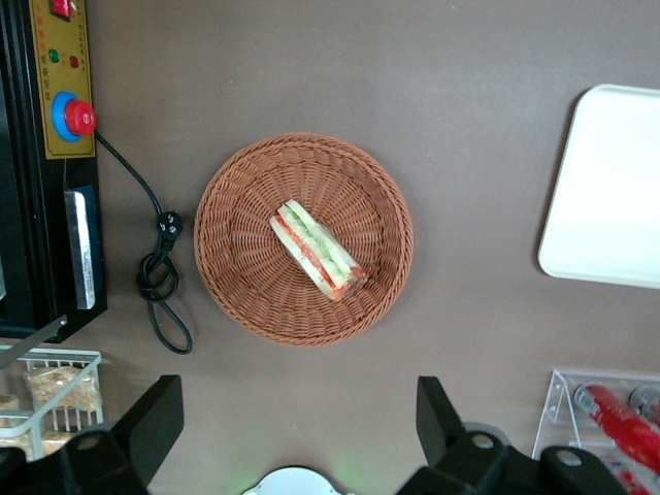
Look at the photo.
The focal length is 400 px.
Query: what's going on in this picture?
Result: a gripper camera looks down at a grey surface where a wrapped sandwich sits in a round wicker basket, with a black machine, a white tray and containers of food and drinks around it.
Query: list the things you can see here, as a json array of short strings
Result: ["round wicker basket", "wrapped sandwich", "white tray", "black machine with a yellow control panel", "red and blue button", "black power cord", "white wire basket with wrapped food", "clear bin with red cans", "black gripper fingers", "white rounded object at the bottom edge"]
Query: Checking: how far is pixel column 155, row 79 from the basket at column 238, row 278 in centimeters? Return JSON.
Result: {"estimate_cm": 29.2}
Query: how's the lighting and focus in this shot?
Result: evenly lit and mostly sharp
